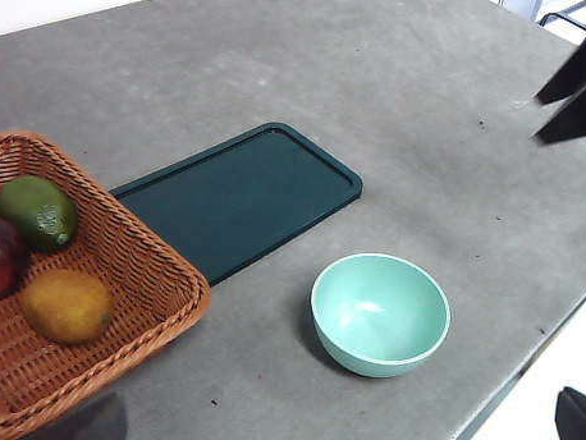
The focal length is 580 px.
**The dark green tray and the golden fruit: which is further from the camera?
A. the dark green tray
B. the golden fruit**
A.

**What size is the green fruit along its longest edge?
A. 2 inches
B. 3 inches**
B.

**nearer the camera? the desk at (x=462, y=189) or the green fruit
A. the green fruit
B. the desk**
A.

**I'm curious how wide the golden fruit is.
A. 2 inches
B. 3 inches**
B.

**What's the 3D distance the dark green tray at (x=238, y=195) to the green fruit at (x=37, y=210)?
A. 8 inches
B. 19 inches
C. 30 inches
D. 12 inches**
A.

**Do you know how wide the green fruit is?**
2 inches.

